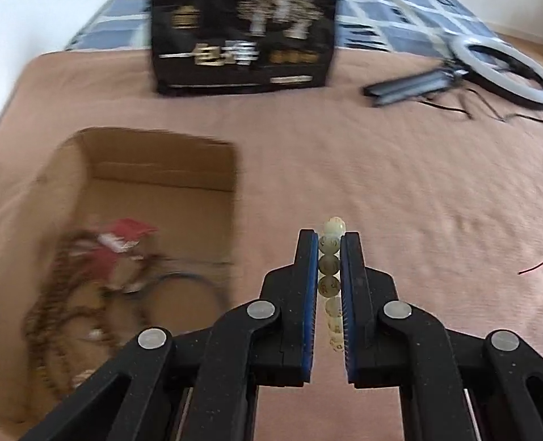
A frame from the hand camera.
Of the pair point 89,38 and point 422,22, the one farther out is point 422,22.
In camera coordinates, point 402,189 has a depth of 34.2 centimetres.
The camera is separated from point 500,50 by 56.6 centimetres.
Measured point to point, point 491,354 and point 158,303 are 24.3 centimetres apart.
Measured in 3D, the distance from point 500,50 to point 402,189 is 52.4 centimetres.
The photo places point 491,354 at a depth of 5.8 centimetres.
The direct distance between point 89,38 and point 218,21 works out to 34.2 centimetres.
